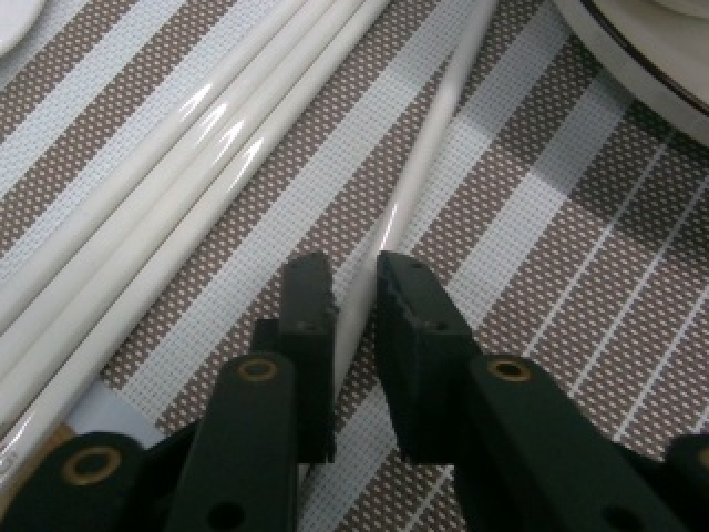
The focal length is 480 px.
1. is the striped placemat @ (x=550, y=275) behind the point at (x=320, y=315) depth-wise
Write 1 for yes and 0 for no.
1
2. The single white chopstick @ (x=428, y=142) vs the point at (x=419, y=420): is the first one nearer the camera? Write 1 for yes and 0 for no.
0
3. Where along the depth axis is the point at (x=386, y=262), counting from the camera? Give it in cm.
9.1 centimetres
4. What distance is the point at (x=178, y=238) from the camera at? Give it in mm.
111 millimetres
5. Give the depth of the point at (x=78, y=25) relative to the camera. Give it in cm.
12.5 centimetres
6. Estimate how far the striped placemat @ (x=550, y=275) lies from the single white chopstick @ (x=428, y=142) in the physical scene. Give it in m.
0.043 metres
